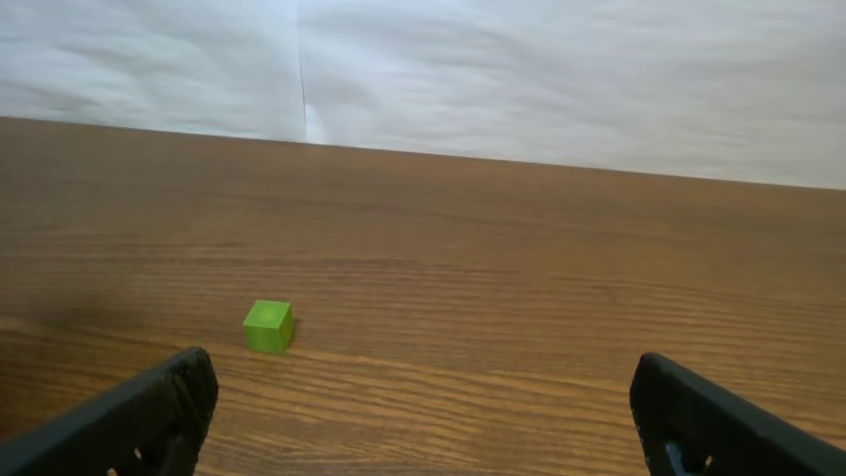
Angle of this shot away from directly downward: 56°
